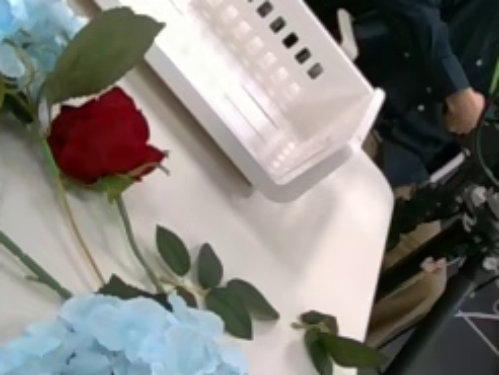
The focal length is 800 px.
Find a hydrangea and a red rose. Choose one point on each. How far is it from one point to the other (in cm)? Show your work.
Hydrangea: pixel (25, 39), depth ≈ 55.6 cm
Red rose: pixel (112, 132), depth ≈ 59.2 cm
Offset in the image plane ≈ 8.0 cm
Depth offset = 59.2 - 55.6 = 3.6 cm
Straight-line distance = √(offset in the image plane² + depth offset²) = √(8.0² + 3.6²) = 8.8 cm
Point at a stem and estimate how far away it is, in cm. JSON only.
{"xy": [37, 272], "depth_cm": 52.1}
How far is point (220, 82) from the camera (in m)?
0.919
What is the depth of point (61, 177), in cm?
60.6
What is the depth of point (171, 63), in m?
0.776
